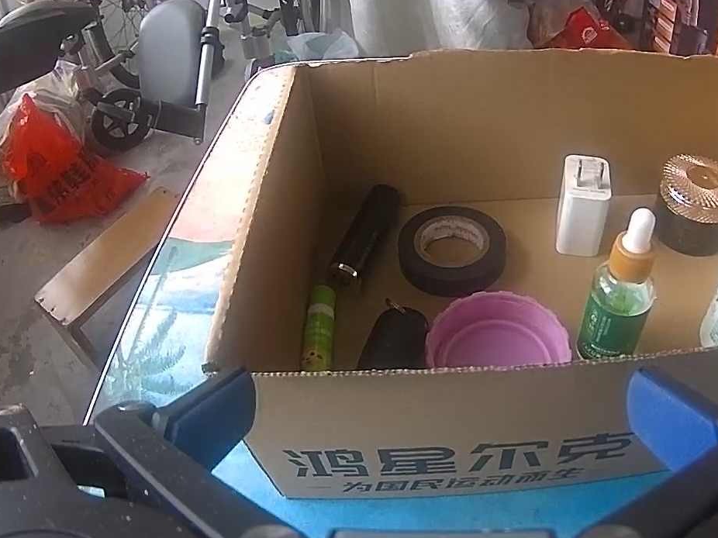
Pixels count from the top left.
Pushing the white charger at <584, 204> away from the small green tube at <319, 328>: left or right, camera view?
Right
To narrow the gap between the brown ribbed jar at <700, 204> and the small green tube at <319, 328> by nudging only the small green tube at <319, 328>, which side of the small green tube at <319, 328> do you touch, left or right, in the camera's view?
Left
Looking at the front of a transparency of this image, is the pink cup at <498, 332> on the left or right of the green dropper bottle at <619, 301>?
Left
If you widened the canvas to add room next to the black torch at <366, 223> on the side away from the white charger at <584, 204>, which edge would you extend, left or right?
Left
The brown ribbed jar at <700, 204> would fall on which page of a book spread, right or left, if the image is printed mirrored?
Left
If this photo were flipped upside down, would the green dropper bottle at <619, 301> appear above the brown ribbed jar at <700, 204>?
Yes
